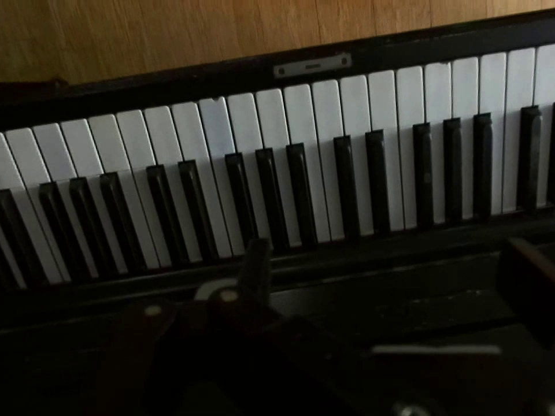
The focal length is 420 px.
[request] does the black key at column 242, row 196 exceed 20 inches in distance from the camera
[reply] No.
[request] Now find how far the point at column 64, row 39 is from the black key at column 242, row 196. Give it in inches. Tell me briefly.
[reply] ~38.2 inches
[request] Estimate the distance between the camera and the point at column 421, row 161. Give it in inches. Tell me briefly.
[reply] It's about 14.4 inches away.
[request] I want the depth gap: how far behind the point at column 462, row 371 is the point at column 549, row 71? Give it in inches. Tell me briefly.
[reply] by 10.1 inches
